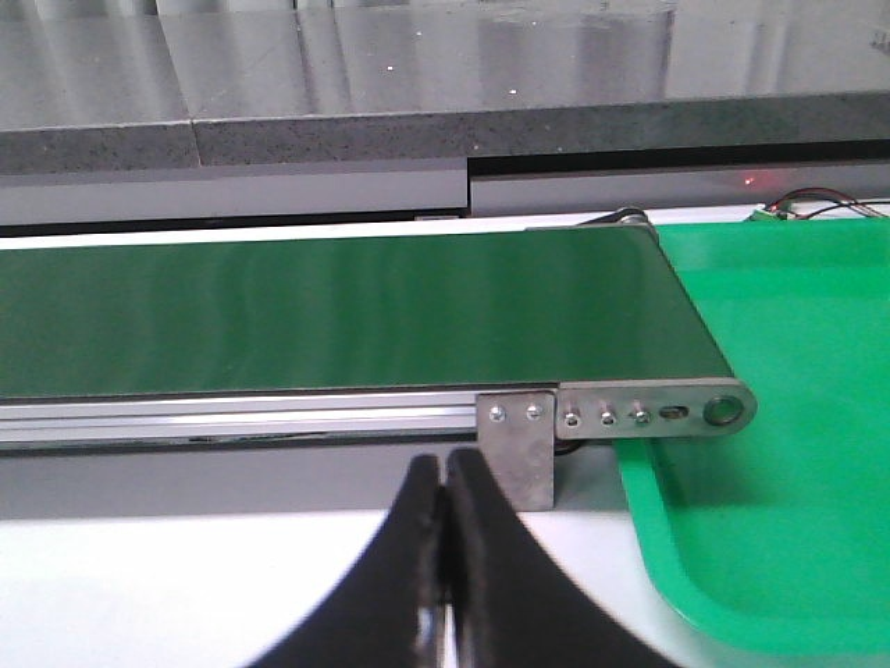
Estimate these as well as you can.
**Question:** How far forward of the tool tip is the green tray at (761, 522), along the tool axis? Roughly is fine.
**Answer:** Approx. 16 centimeters.

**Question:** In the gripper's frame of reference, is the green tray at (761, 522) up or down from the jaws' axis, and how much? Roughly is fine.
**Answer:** Down 12 centimeters.

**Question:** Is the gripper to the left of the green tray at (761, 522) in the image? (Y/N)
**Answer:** Y

